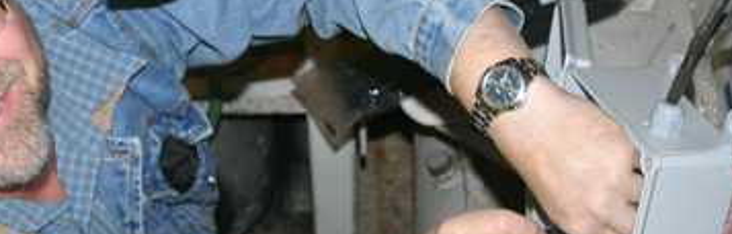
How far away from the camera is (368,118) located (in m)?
1.75

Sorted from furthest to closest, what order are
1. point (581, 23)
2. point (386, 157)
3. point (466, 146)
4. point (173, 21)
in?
point (386, 157) > point (466, 146) > point (173, 21) > point (581, 23)

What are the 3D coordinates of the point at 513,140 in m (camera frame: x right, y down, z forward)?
(0.13, 0.02, 1.08)

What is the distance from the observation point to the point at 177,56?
1.43m

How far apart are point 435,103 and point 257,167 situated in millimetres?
554

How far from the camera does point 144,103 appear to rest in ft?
4.64

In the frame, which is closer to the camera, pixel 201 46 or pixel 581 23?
pixel 581 23

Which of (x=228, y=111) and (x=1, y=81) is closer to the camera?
(x=1, y=81)

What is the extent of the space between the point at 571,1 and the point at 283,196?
121 cm

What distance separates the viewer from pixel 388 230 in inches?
80.8

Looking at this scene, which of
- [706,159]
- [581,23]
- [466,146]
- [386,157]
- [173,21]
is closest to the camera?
[706,159]

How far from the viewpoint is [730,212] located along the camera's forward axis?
98 cm

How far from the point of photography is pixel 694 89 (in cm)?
122

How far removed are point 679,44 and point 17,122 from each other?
0.77 meters

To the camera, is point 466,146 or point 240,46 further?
point 466,146

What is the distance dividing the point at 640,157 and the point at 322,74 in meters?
0.84

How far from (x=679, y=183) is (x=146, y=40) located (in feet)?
2.39

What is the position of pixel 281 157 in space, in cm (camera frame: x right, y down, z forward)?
(-15, 7, 219)

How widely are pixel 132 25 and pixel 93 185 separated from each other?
0.60 ft

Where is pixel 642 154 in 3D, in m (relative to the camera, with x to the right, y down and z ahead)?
(0.19, 0.03, 0.85)

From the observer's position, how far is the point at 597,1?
1.52 m

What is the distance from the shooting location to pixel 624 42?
152cm

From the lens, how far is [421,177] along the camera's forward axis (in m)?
1.82
